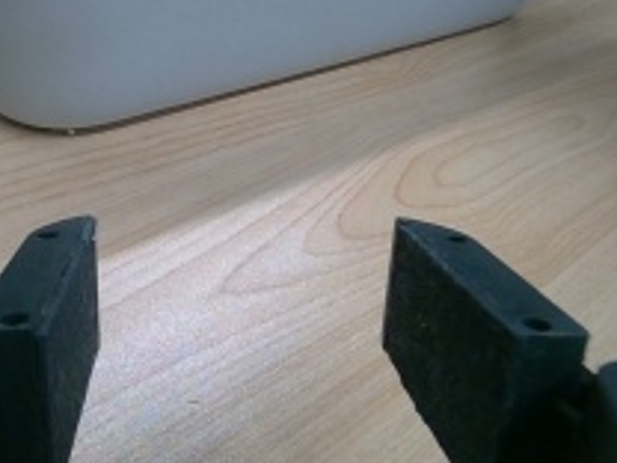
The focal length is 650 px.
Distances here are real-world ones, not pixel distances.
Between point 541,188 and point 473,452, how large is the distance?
0.606 feet

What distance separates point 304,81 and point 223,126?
50 mm

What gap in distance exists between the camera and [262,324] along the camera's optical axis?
0.161m

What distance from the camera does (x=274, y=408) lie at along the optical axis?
14.6cm

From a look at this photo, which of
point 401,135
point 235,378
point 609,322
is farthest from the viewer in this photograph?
point 401,135

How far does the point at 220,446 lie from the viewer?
5.29 inches

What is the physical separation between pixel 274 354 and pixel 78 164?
0.078 m

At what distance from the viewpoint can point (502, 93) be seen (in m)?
0.295

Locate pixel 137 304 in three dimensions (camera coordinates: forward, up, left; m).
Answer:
(0.152, -0.018, 0.041)

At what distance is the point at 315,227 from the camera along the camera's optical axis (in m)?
0.194

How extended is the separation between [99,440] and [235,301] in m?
0.051

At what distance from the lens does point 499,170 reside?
0.250 meters

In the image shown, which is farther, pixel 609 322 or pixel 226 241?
pixel 609 322

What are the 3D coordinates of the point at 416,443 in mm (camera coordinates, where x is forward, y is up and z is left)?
(154, -48, -24)

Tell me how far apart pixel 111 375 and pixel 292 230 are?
73mm

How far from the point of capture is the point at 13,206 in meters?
0.158

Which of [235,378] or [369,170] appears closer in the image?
[235,378]

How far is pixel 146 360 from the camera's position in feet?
0.465

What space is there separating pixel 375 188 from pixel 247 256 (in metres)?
0.059

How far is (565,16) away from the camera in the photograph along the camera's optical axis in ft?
1.274

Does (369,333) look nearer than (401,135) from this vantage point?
Yes

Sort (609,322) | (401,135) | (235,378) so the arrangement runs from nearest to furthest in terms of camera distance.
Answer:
(235,378) → (609,322) → (401,135)

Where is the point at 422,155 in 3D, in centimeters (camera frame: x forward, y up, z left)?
(24.0, 2.7, -3.9)
